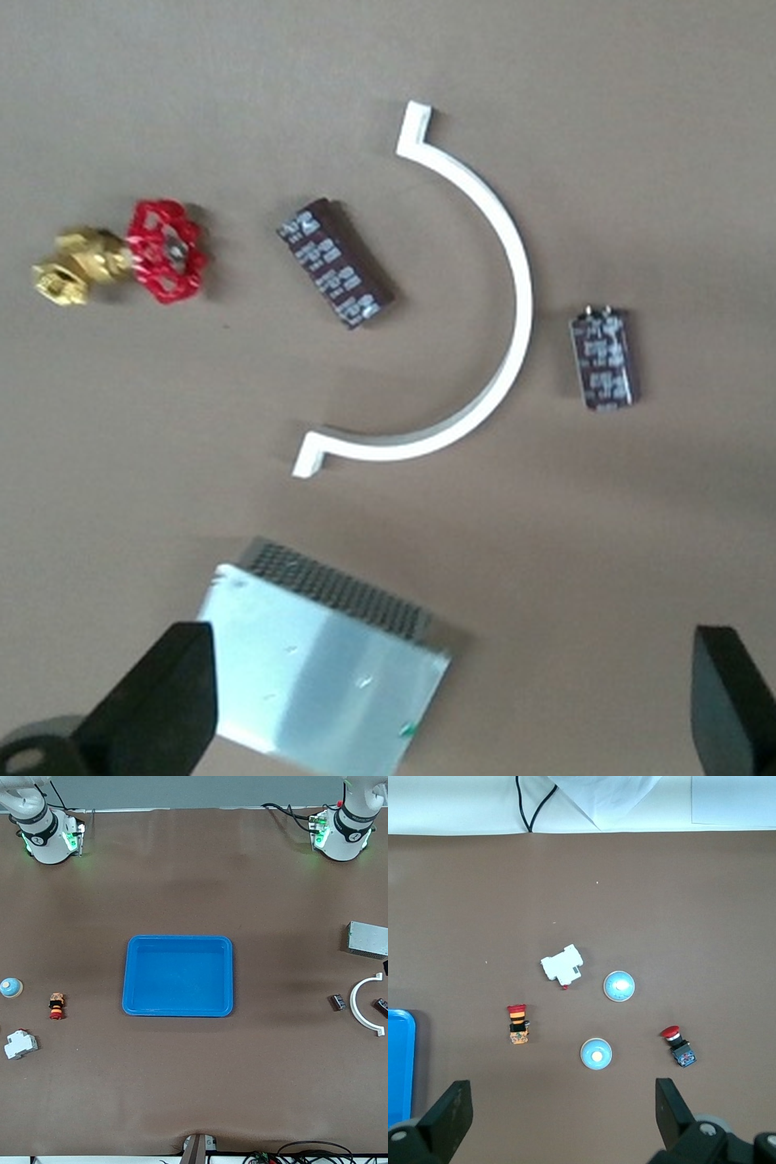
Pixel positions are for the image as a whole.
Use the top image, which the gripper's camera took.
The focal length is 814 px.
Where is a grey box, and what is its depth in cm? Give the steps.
Pixel: (328, 696)
Edges: (200, 617), (422, 717)
Size in pixels = √((422 - 200)² + (717 - 617)²) = 243 px
Real size ≈ 13.0 cm
Distance = focal length × real size / size in pixels = 814 × 13.0 / 243 = 43.5 cm
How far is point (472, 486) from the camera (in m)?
0.443
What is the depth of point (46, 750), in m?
0.109
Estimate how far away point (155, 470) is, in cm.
44.7
